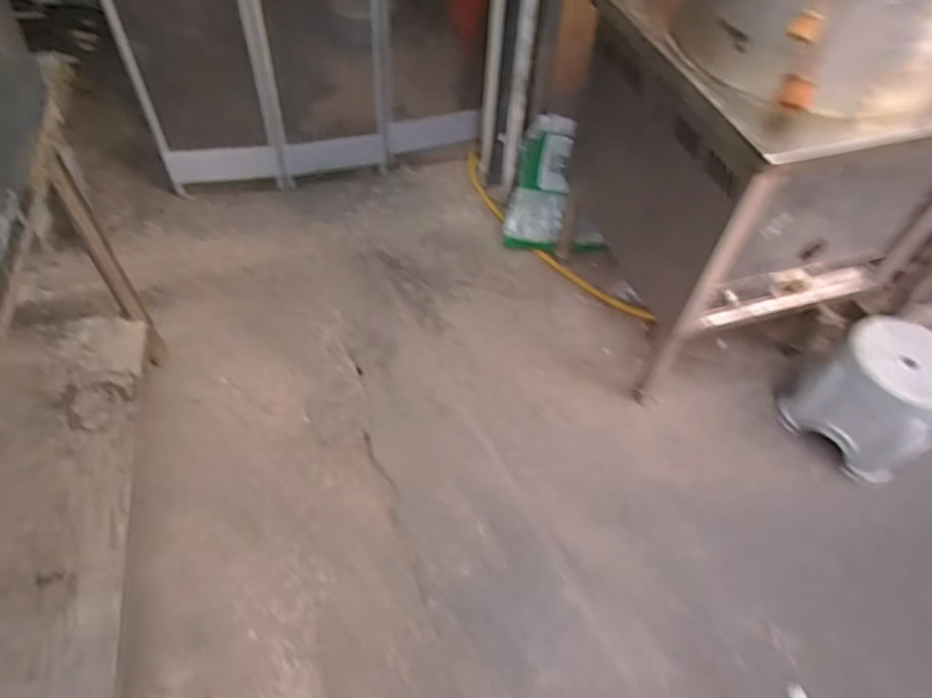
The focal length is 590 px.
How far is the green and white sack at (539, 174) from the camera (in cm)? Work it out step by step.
Edge pixels: (556, 114), (527, 248)
Real size ≈ 41.4 cm
Apparent size = sqrt((556 - 527)^2 + (248 - 114)^2) = 137 px
Depth = focal length * real size / apparent size = 590 * 41.4 / 137 = 178.3 cm
